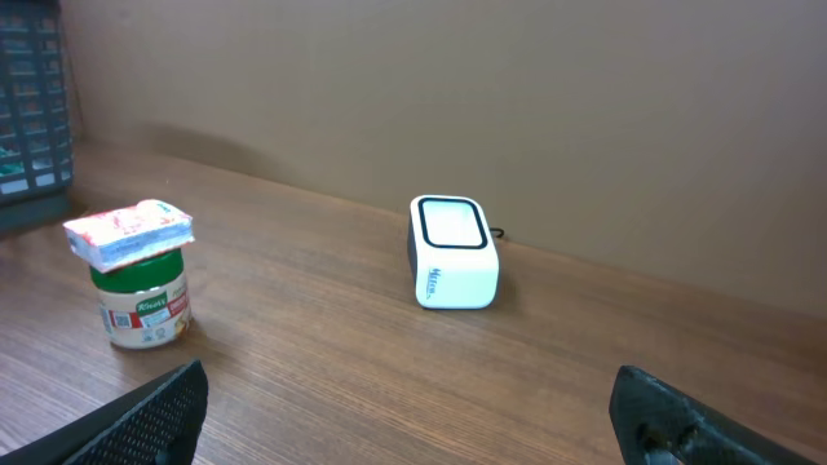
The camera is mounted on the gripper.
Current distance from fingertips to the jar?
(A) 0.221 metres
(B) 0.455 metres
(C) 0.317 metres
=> C
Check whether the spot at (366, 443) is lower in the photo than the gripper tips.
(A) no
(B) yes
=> B
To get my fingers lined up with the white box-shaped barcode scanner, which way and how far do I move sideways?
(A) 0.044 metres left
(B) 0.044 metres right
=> B
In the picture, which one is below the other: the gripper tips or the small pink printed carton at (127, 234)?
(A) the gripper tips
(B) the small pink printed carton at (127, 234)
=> A
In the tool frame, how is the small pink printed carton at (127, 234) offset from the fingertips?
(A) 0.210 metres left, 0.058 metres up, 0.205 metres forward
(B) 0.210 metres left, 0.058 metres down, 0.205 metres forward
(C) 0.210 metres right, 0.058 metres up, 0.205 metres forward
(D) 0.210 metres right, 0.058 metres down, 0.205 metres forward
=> B
